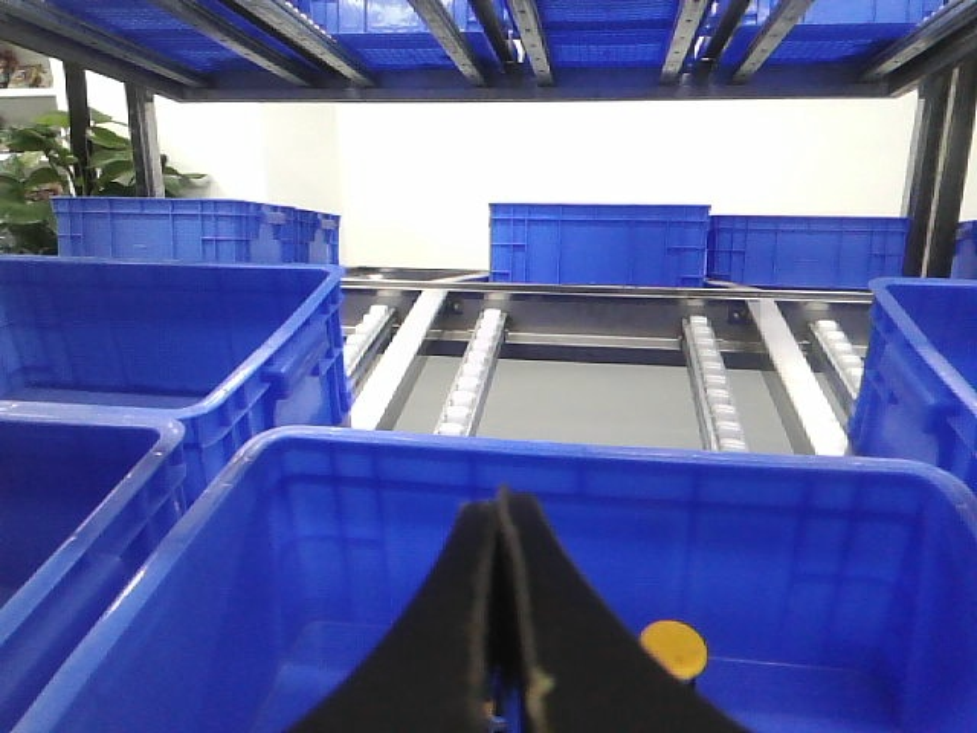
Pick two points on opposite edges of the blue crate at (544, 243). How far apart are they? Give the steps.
Real size ≈ 42.2 cm
Edge pixels: (492, 241), (706, 247)
Size in the image = √((706 − 492)² + (247 − 241)²) = 214 px
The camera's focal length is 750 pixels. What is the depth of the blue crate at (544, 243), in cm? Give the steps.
Distance from the camera = focal length × real size ÷ size in the image = 750 × 42.2 ÷ 214 = 147.9 cm
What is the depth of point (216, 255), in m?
1.586
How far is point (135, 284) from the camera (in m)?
0.836
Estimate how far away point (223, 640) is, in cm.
43.8
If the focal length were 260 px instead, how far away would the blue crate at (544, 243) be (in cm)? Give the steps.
Distance from the camera = focal length × real size ÷ size in the image = 260 × 42.2 ÷ 214 = 51.3 cm
